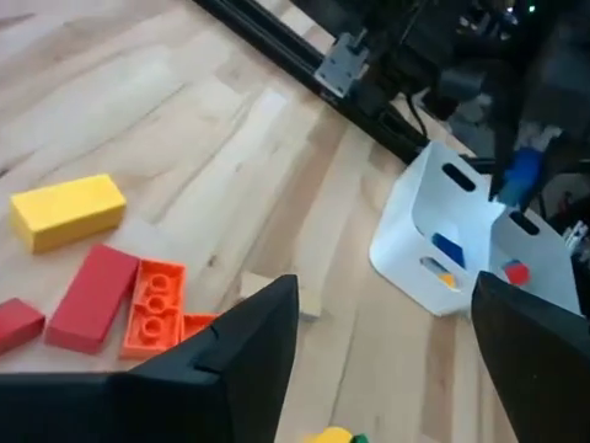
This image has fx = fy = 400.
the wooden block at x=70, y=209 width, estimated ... 0.038 meters
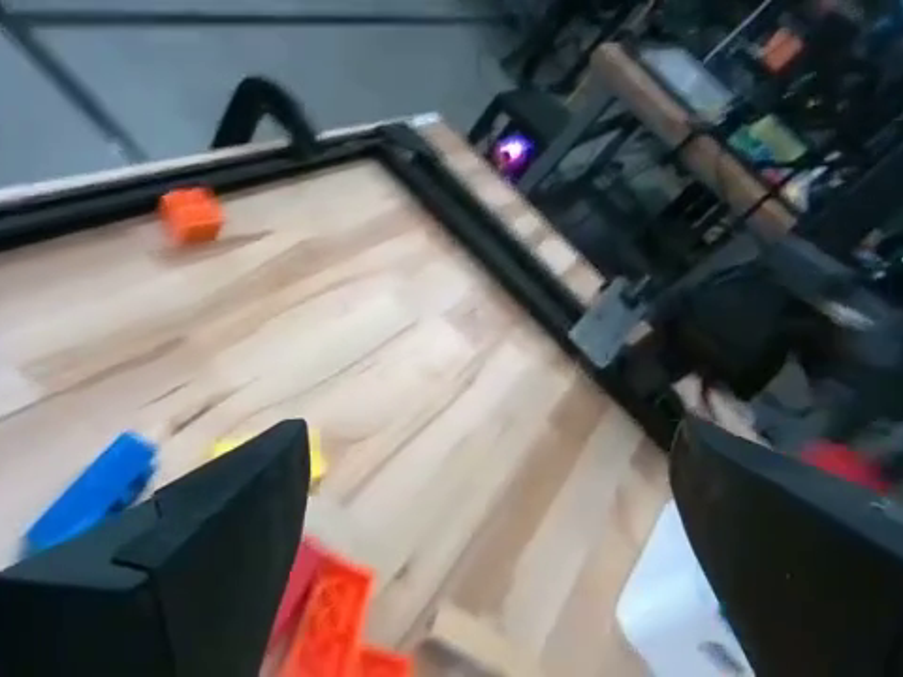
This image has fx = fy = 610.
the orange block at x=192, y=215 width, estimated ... 0.043 meters
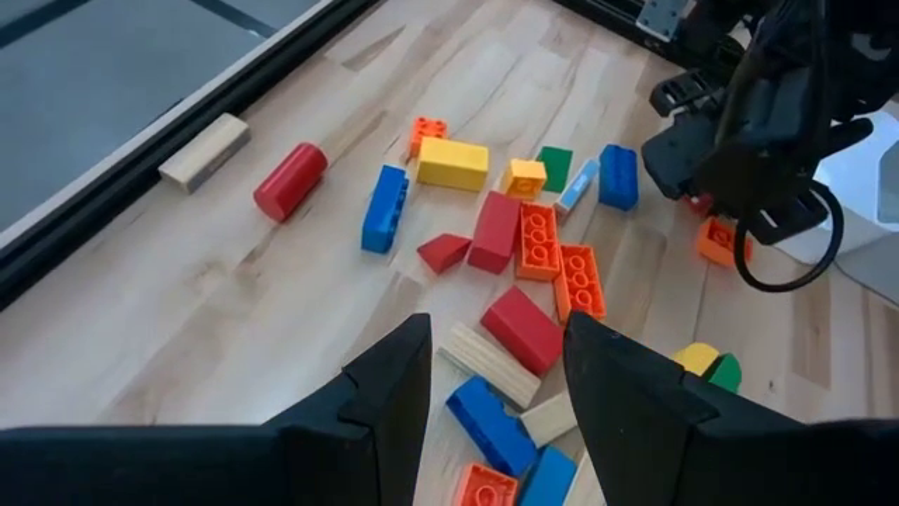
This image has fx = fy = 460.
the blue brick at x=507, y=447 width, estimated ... 0.028 meters
